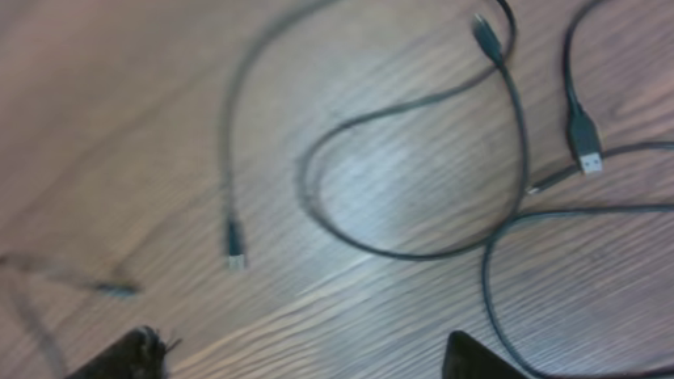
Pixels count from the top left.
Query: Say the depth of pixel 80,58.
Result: 38.8 cm
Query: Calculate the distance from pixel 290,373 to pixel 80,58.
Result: 34.9 cm
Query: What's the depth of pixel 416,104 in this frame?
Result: 33.2 cm
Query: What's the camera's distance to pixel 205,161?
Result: 36.8 cm
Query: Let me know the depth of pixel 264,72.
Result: 35.4 cm
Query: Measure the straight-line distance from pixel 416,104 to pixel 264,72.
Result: 12.8 cm
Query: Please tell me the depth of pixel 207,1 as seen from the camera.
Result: 36.2 cm
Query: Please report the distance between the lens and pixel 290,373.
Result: 36.0 cm
